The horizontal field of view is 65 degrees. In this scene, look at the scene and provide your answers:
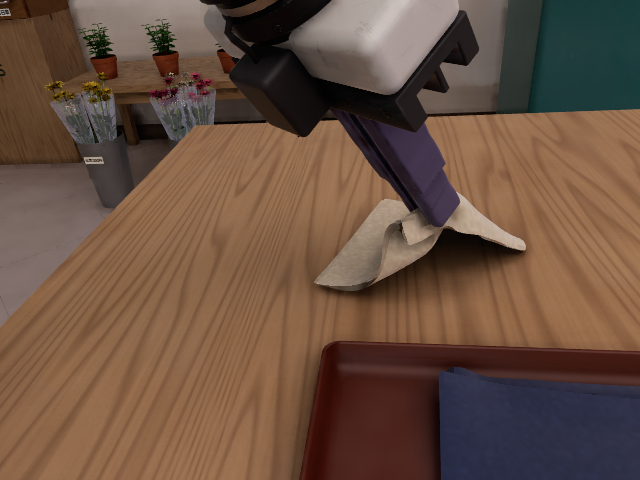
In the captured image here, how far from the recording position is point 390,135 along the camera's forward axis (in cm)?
26.2

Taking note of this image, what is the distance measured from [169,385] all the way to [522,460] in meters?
0.201

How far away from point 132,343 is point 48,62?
8.519 feet

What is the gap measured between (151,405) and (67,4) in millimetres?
2913

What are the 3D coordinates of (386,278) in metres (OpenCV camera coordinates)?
(0.051, 0.029, 0.386)

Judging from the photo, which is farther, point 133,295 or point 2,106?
point 2,106

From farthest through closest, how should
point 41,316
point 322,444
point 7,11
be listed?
point 7,11 > point 41,316 > point 322,444

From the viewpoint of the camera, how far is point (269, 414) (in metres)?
0.283

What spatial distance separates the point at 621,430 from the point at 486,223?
6.19 inches

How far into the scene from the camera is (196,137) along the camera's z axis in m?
0.703

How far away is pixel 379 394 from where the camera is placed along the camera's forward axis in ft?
0.938

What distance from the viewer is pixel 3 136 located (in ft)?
8.770

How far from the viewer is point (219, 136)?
69.9cm

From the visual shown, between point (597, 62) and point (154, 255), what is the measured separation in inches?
78.42

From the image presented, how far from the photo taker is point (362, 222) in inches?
18.23

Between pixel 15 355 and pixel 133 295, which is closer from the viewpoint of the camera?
pixel 15 355

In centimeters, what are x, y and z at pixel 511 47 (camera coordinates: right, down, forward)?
(86.7, -87.1, 228.3)

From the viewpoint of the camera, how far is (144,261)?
43.2 centimetres

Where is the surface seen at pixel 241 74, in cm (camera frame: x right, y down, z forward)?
(-3.4, -7.3, 22.2)

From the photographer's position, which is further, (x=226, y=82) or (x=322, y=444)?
(x=226, y=82)

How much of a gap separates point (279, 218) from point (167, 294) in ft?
0.449

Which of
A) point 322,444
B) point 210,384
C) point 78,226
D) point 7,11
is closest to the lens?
point 322,444

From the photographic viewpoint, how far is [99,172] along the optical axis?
209.6 cm
